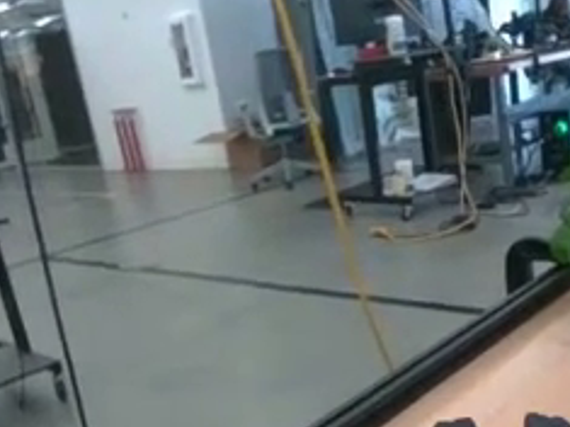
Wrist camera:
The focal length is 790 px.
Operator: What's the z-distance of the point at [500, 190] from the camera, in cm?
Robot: 404.2 cm
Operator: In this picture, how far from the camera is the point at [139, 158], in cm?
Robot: 566.9 cm
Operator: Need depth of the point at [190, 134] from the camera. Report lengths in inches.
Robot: 218.3 in
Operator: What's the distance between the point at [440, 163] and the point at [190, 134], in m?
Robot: 2.010 m
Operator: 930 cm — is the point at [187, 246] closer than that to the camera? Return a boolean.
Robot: true
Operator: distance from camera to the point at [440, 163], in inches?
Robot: 163.9 in
